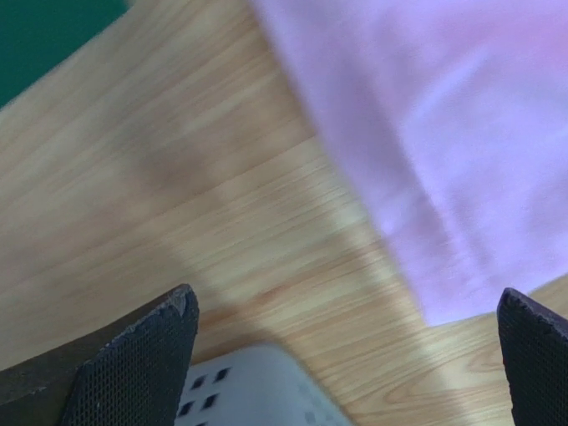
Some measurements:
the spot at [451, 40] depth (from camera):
15 cm
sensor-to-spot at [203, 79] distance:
16 cm
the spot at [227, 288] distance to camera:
21 cm
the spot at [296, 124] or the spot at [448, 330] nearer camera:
The spot at [296, 124]
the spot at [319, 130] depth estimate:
17 cm
